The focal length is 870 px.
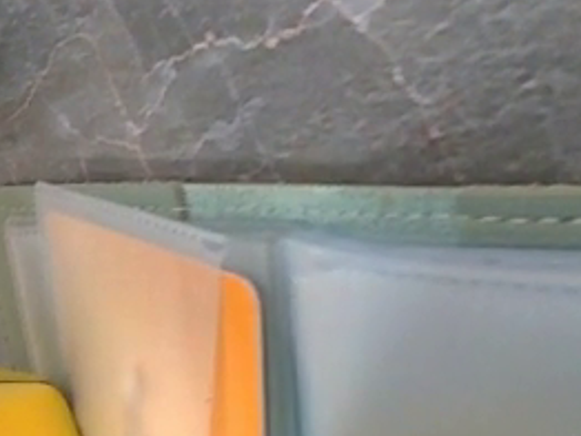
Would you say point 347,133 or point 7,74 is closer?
point 347,133

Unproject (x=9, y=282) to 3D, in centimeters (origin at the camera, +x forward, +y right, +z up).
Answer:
(15.7, -5.1, -1.2)

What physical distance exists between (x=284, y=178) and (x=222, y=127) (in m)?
0.012

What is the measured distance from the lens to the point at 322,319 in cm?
9.9

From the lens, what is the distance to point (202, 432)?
115 mm

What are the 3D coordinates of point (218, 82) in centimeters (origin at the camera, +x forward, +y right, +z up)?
(10.8, -0.9, 1.7)

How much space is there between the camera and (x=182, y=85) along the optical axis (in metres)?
0.113

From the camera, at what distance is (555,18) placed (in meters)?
0.077

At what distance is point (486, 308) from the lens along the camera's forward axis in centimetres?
8.4

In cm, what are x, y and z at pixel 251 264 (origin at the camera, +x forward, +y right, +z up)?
(10.5, -0.5, -0.6)

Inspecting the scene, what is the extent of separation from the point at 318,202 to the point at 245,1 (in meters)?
0.025

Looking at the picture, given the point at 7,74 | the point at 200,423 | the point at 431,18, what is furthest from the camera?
the point at 7,74

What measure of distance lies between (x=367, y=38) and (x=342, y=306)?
29 millimetres

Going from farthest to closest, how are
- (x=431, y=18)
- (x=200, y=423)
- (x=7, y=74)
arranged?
(x=7, y=74)
(x=200, y=423)
(x=431, y=18)

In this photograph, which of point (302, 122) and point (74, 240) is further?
point (74, 240)

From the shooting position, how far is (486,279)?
0.275 ft

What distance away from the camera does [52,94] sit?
13.4 cm

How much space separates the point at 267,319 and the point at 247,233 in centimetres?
1.1

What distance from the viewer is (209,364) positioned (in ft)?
0.366

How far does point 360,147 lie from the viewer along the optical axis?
9.5cm

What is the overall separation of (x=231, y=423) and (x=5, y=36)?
7.3cm
